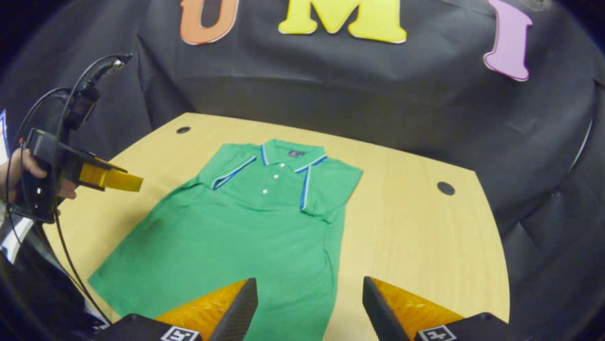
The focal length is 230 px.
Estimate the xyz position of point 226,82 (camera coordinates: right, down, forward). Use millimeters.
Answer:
(-260, -344, 681)

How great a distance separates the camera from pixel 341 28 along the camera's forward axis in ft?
1.546

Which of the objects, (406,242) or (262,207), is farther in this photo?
(262,207)

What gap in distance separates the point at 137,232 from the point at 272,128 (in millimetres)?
535

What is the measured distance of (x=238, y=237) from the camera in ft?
1.150

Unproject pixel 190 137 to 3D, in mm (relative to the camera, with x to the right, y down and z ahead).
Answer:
(-366, -127, 659)

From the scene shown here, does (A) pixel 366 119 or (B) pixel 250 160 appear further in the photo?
(A) pixel 366 119

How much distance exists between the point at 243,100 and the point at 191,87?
0.252 m

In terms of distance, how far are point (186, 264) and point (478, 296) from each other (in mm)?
507

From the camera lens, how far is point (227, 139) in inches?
25.74

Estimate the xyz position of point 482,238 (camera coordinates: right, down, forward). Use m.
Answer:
(0.396, 0.160, 0.348)

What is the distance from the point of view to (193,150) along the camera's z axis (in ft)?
1.938

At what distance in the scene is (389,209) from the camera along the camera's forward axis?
42.7 centimetres

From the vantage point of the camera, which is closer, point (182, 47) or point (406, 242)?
point (406, 242)

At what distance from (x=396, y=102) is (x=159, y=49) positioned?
0.931 meters

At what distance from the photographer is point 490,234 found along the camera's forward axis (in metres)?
0.354

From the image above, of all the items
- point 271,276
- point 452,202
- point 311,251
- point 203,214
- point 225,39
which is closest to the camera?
point 271,276

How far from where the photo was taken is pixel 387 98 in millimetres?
553

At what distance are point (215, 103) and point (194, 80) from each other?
0.467 feet

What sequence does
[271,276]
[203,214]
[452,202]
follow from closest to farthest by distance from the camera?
[271,276], [203,214], [452,202]

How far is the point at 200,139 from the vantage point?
647 mm

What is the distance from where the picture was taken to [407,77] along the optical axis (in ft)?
1.609

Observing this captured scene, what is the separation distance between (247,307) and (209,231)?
28.1cm
